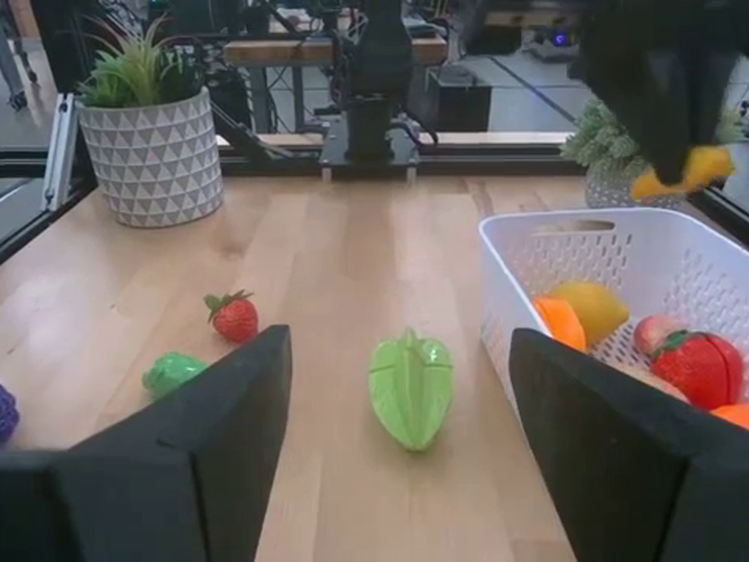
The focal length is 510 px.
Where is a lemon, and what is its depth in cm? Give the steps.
Location: (601, 311)
Edge pixels: (571, 281), (611, 331)
Size in the image = sqrt((611 - 571)**2 + (331 - 281)**2) = 64 px
Real size ~ 4.1 cm
Distance = focal length * real size / size in the image = 510 * 4.1 / 64 = 32.7 cm
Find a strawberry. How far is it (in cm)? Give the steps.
Location: (234, 313)
Edge pixels: (210, 321), (256, 313)
Size in the image = sqrt((256 - 210)**2 + (321 - 313)**2) = 47 px
Real size ~ 3.3 cm
Distance = focal length * real size / size in the image = 510 * 3.3 / 47 = 35.8 cm
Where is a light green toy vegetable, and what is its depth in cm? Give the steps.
Location: (411, 387)
Edge pixels: (370, 389), (451, 389)
Size in the image = 451 - 370 = 81 px
Real size ~ 4.6 cm
Distance = focal length * real size / size in the image = 510 * 4.6 / 81 = 29.0 cm
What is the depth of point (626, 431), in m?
0.071
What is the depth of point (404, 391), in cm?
28.4
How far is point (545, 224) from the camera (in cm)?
34.9
